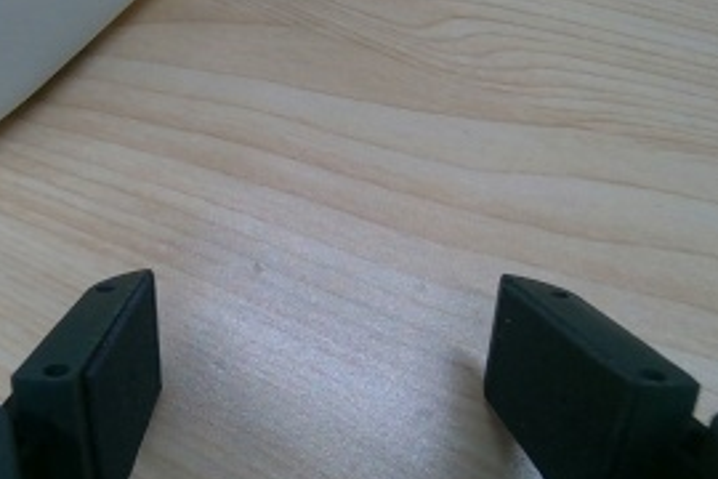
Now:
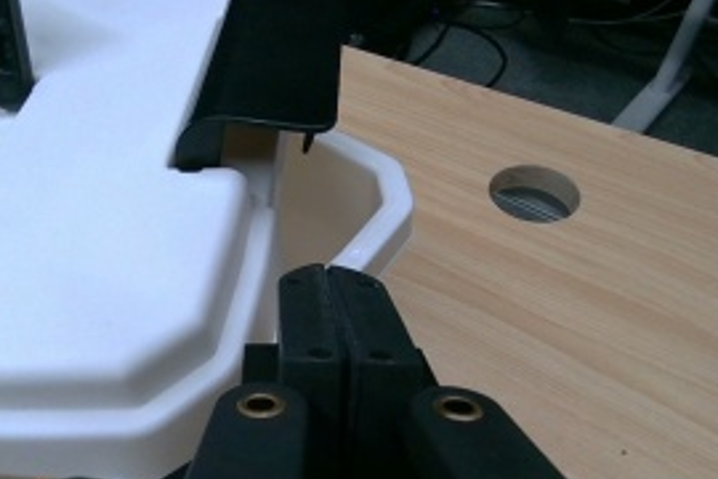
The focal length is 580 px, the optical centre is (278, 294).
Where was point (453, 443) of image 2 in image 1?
on the gripper
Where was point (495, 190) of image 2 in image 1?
out of view
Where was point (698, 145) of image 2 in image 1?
out of view
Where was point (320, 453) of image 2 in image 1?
on the gripper
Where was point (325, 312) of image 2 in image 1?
on the gripper
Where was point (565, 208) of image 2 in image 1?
out of view
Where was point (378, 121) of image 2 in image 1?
out of view
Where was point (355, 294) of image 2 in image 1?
on the gripper
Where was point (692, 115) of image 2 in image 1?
out of view
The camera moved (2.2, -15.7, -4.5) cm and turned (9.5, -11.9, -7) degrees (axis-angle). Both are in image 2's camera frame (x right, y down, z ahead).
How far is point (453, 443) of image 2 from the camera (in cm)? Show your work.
Same point in image 1: it moves with the camera, so can't triangulate
Estimated depth ≈ 6.6 cm
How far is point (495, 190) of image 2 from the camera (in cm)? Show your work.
Same point in image 1: out of view, so can't triangulate
Estimated depth ≈ 34.4 cm
